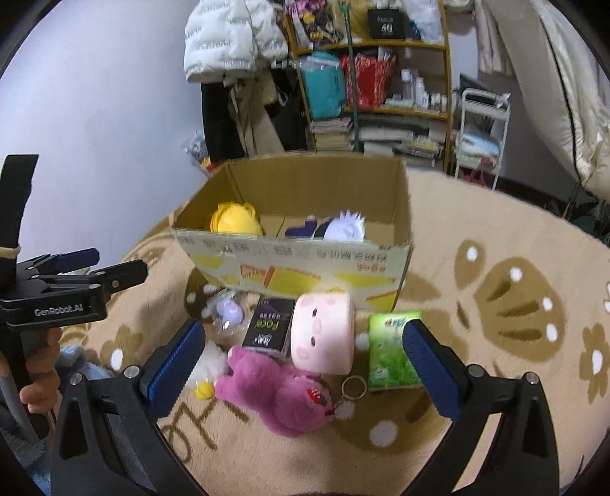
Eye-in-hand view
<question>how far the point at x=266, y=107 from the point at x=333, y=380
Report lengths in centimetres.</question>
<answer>119.8 cm</answer>
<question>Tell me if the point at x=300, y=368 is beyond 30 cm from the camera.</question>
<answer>no</answer>
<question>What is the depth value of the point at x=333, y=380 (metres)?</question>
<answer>0.208 m</answer>
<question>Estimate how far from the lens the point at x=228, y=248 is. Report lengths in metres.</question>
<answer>0.219 m</answer>
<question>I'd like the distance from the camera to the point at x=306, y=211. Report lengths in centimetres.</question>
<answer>34.7 cm</answer>
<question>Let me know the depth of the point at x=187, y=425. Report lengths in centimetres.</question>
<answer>18.5 cm</answer>
